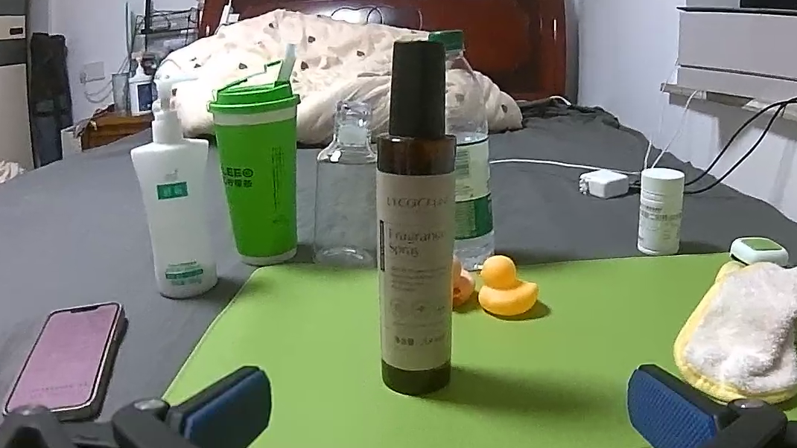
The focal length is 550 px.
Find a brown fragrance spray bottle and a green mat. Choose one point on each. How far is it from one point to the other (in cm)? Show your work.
Brown fragrance spray bottle: at (416, 237), depth ≈ 30.1 cm
Green mat: at (560, 394), depth ≈ 32.8 cm
Offset across the image ≈ 13.0 cm
Depth offset = 32.8 − 30.1 = 2.7 cm
Distance = √(offset across the image² + depth offset²) = √(13.0² + 2.7²) = 13.3 cm
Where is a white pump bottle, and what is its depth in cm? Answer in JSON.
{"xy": [176, 208], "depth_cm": 43.4}
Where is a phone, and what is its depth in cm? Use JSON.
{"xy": [68, 360], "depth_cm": 31.9}
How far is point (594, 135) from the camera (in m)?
1.341
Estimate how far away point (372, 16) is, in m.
2.126
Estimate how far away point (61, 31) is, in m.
2.180
